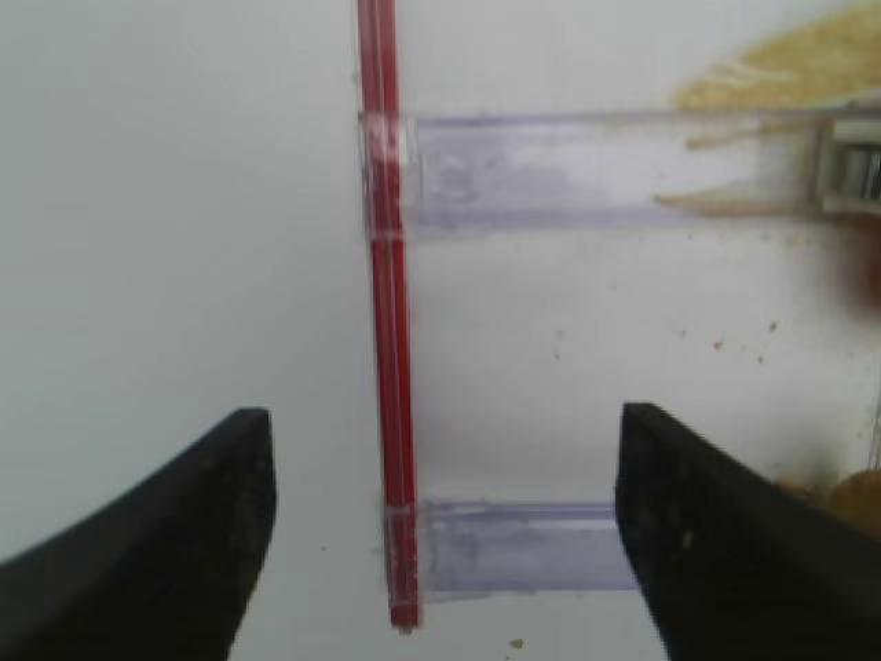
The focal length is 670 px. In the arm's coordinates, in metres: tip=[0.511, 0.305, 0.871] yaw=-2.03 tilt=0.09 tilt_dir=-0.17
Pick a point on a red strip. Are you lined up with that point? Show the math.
Red strip: at (388, 346)
Spot straight below the gripper: (449, 295)
Error right in the image ≈ -0.020 m
Error up in the image ≈ -0.018 m
Image right, in the arm's axes = (cos(yaw), sin(yaw)) = (cos(-2.03), sin(-2.03)) = (-0.443, -0.896)
Image up, in the arm's axes = (-sin(yaw), cos(yaw)) = (0.896, -0.443)
Move = error right × image right + error up × image up = -0.020 × (-0.443, -0.896) + (-0.018) × (0.896, -0.443) = (-0.007, 0.026) m
New position = tip + move = (0.511, 0.305) + (-0.007, 0.026) = (0.504, 0.331) m
Length of the move = √((-0.007)² + 0.026²) = 0.027 m
Lined up (within 0.02 m)? 0.027 ≥ 0.02, so no
